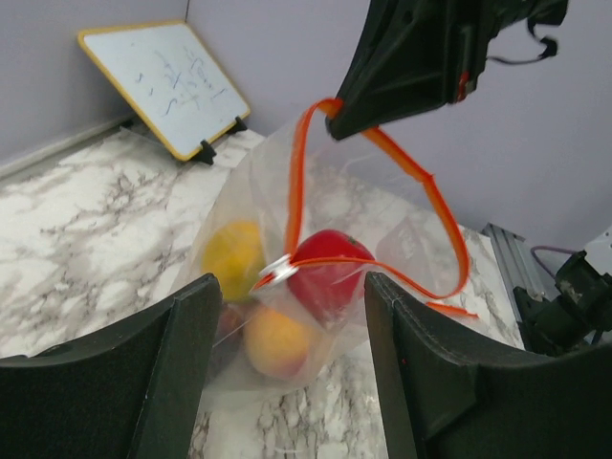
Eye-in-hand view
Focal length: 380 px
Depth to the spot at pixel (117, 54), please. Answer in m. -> 0.531
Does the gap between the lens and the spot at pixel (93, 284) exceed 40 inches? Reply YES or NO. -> NO
